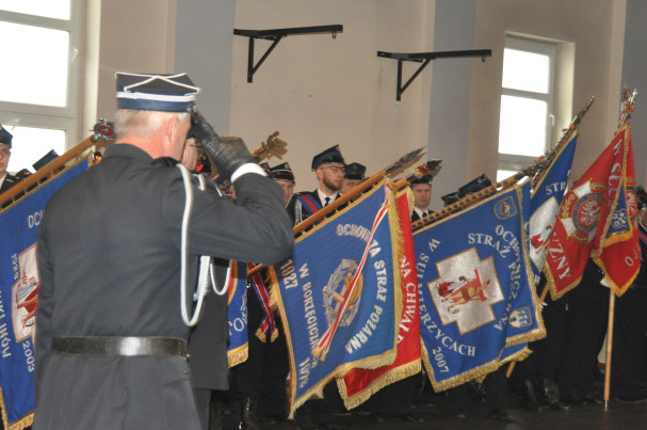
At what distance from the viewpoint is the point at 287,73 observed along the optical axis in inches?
335

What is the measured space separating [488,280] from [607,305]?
1.83 metres

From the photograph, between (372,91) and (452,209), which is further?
(372,91)

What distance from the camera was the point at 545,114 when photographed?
1052 centimetres

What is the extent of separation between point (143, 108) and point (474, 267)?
4.47 meters

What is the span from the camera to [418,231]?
6727 mm

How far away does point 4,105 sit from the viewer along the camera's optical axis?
7403 mm

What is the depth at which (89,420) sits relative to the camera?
2404mm

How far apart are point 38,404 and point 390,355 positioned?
130 inches

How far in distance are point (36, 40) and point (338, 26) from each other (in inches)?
79.9

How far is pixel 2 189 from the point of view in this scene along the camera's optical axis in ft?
18.3

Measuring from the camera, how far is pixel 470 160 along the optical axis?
9.67 metres

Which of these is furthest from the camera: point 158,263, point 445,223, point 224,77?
point 224,77

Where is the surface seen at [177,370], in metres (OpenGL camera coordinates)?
(-0.32, -0.34, -2.46)

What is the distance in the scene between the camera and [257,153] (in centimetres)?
436

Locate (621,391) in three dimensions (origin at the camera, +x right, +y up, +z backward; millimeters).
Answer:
(2232, -1315, -8454)

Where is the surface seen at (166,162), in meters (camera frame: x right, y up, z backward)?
(-0.35, 0.12, -2.53)

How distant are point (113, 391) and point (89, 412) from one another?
2.8 inches

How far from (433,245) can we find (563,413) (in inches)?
67.6

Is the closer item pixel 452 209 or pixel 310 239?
pixel 310 239

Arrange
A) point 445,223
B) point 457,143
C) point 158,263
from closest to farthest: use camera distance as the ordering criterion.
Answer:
point 158,263
point 445,223
point 457,143

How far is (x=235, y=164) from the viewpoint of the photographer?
2.56m

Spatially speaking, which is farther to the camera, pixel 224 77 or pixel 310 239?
pixel 224 77
